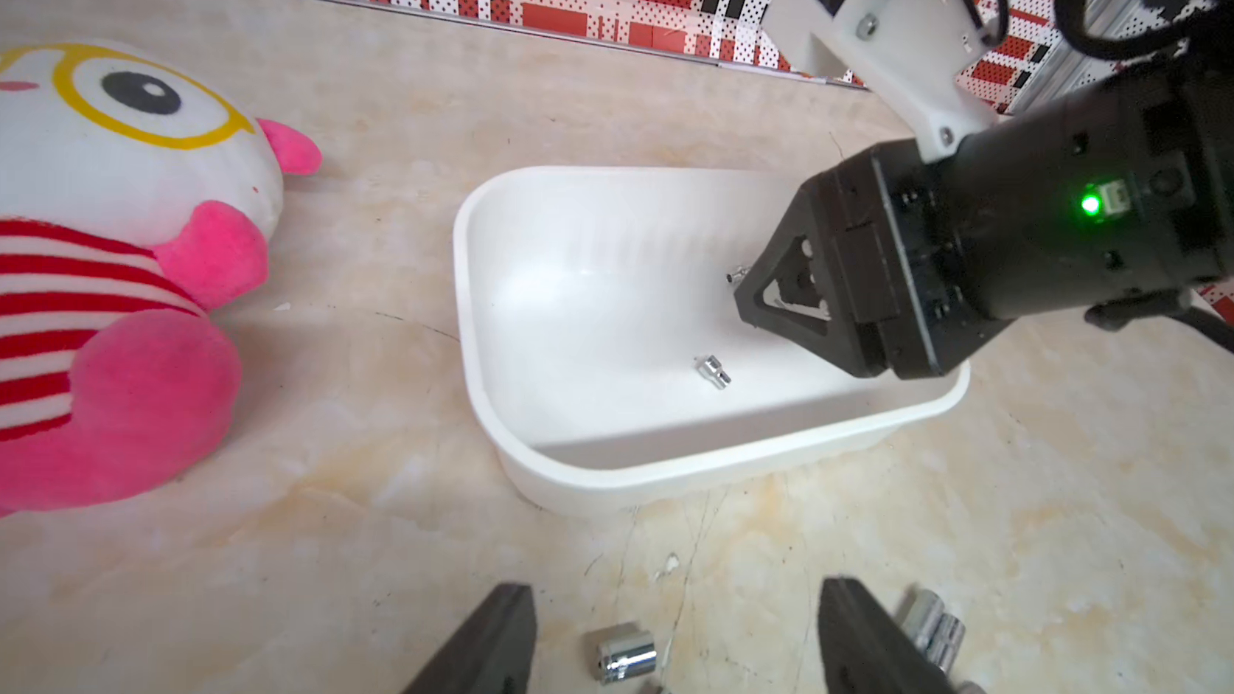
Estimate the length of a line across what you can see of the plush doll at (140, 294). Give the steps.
Actual span: about 16.1 cm
Endpoints: (140, 56), (140, 492)
Span in the image = 492 - 56 = 436 px
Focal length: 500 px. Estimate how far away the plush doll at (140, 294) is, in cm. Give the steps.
Distance = focal length * actual span / span in the image = 500 * 16.1 / 436 = 18.5 cm
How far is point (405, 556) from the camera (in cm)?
19.6
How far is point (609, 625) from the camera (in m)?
0.20
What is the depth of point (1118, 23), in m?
0.65
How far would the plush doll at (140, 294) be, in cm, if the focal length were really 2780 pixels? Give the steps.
Distance = focal length * actual span / span in the image = 2780 * 16.1 / 436 = 102.7 cm
